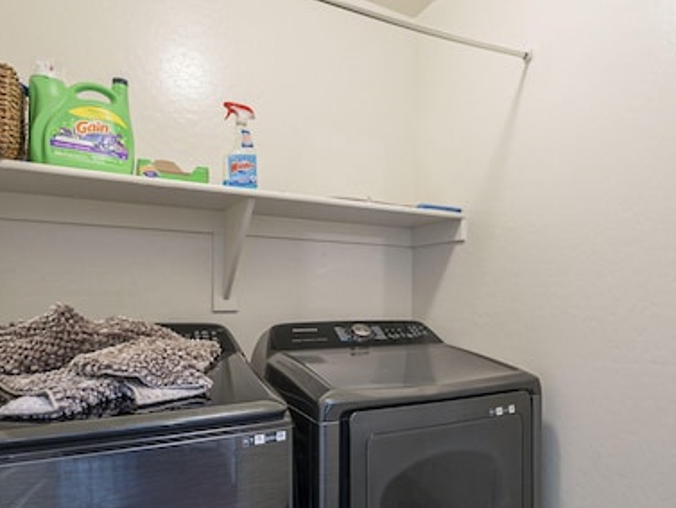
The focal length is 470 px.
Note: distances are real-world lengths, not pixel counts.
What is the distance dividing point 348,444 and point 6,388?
0.70m

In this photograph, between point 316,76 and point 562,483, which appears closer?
point 562,483

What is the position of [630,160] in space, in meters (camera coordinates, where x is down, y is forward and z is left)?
(-0.26, 1.20, -0.82)

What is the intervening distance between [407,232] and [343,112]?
604mm

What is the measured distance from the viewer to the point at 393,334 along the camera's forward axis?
72.8 inches

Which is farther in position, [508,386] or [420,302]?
[420,302]

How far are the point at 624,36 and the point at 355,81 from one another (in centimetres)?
122

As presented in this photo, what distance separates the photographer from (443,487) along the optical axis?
1167 mm

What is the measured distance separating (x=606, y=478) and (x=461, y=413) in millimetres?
492

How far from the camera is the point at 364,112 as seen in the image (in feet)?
7.33

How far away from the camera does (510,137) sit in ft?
5.45

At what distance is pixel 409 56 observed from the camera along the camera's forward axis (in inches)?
91.9

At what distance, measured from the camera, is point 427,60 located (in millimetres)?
2233

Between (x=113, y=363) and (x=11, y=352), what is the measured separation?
32 centimetres

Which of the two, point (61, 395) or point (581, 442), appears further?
point (581, 442)

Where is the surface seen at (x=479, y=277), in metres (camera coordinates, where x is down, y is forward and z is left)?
(0.09, 1.76, -0.56)

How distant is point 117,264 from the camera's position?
1813 millimetres

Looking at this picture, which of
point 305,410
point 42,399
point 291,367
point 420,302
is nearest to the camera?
point 42,399

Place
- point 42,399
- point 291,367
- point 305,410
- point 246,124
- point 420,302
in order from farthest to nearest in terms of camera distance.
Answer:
point 420,302
point 246,124
point 291,367
point 305,410
point 42,399

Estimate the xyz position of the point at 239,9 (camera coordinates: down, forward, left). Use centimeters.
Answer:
(-94, 204, 35)

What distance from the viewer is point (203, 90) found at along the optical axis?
1963 millimetres

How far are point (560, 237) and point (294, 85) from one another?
1289mm

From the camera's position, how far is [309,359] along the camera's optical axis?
57.8 inches
